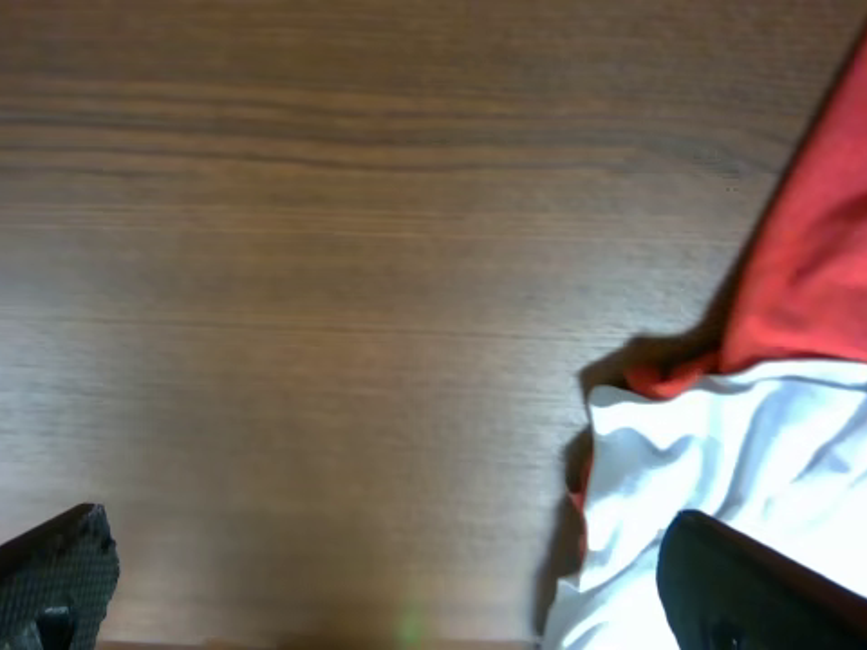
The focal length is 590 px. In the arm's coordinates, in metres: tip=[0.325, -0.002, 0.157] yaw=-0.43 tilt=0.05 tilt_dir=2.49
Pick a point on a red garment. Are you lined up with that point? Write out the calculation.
Red garment: pixel (855, 280)
Spot straight below the gripper: (410, 245)
Offset right in the image ≈ 0.175 m
Offset up in the image ≈ -0.007 m
Image right, in the arm's axes = (cos(yaw), sin(yaw)) = (cos(-0.43), sin(-0.43)) = (0.909, -0.417)
Image up, in the arm's axes = (-sin(yaw), cos(yaw)) = (0.417, 0.909)
Move = offset right × image right + offset up × image up = 0.175 × (0.909, -0.417) + (-0.007) × (0.417, 0.909) = (0.156, -0.079) m
Target = tip + move = (0.325, -0.002) + (0.156, -0.079) = (0.481, -0.081) m
Distance to move = √(0.156² + (-0.079)²) = 0.175 m
Lined up (within 0.02 m)? 0.175 ≥ 0.02, so no
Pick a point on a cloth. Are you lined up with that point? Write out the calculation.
Cloth: pixel (811, 448)
Spot straight below the gripper: (410, 245)
Offset right in the image ≈ 0.176 m
Offset up in the image ≈ -0.081 m
Image right, in the arm's axes = (cos(yaw), sin(yaw)) = (cos(-0.43), sin(-0.43)) = (0.909, -0.417)
Image up, in the arm's axes = (-sin(yaw), cos(yaw)) = (0.417, 0.909)
Move = offset right × image right + offset up × image up = 0.176 × (0.909, -0.417) + (-0.081) × (0.417, 0.909) = (0.126, -0.147) m
Target = tip + move = (0.325, -0.002) + (0.126, -0.147) = (0.451, -0.149) m
Distance to move = √(0.126² + (-0.147)²) = 0.194 m
Lined up (within 0.02 m)? 0.194 ≥ 0.02, so no
